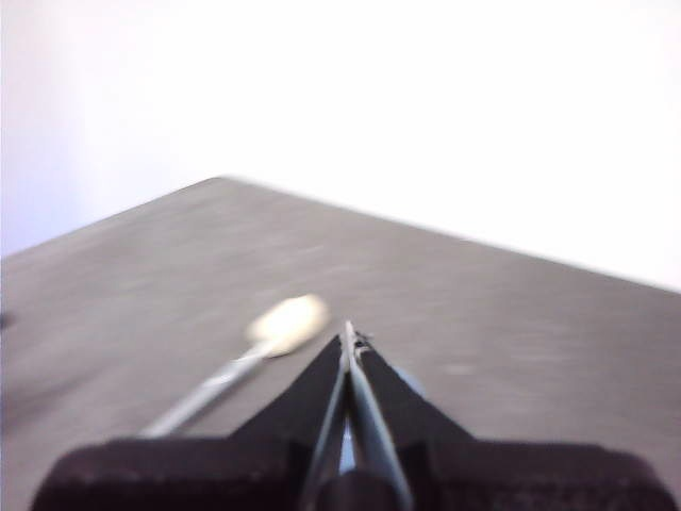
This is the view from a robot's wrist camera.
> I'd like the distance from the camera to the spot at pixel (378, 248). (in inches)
Roughly 32.8 inches from the viewpoint.
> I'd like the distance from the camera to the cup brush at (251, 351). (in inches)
Roughly 23.0 inches from the viewpoint.
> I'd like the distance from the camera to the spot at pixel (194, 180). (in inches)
Roughly 44.9 inches from the viewpoint.
